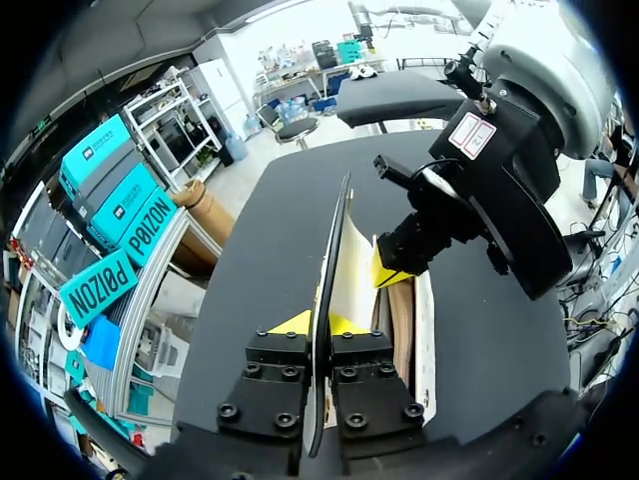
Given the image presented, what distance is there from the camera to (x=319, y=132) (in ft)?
9.72

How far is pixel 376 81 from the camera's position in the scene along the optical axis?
1261mm

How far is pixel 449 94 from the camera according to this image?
0.77 m

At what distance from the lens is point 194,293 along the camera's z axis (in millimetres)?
1137

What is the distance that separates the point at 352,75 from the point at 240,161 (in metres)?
2.47

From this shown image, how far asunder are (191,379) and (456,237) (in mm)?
474

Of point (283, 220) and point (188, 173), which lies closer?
point (283, 220)

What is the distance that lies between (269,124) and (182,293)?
55.20 inches

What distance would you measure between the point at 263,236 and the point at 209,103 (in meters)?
4.12

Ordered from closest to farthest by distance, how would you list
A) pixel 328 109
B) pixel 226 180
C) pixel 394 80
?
pixel 394 80 < pixel 226 180 < pixel 328 109

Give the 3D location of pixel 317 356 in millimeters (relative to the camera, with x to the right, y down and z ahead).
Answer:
(-1, 57, 90)

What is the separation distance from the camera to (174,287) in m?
1.00

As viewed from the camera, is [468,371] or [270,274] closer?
[468,371]

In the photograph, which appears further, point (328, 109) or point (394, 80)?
point (328, 109)

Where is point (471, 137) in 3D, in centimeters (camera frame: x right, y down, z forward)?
(8.3, -5.4, 8.3)

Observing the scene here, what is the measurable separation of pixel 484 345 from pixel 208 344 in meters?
0.47

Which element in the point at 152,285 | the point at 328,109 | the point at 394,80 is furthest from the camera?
the point at 328,109

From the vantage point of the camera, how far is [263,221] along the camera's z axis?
513 mm

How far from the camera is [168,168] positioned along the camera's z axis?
2.33m

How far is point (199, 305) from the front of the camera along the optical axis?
3.876 feet

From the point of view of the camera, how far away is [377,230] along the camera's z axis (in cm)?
38.1

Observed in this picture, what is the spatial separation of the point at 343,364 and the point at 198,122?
4.14 meters

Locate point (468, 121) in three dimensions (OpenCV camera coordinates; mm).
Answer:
(85, -66, 84)
